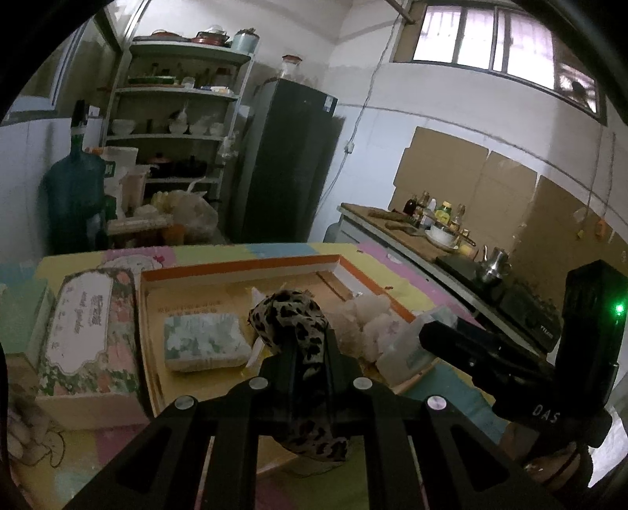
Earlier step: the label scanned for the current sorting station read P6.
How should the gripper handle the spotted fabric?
Pinch a fold of it firmly and lift slowly so it doesn't drag other items along.
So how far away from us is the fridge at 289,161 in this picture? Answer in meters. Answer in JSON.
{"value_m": 1.748}
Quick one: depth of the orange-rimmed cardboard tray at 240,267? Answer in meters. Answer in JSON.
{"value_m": 0.295}
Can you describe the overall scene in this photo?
A black gripper reaches over a table with a colourful patchwork-patterned cloth in a kitchen. It is at a shallow tray holding several soft items, with patterned boxes beside it. Behind are shelves of dishes, a fridge and a counter under a barred window.
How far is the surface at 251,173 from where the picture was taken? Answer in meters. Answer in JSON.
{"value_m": 1.668}
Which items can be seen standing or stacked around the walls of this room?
Fridge, shelving unit, large bottle, kitchen counter
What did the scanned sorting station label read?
The sorting station label read P6.
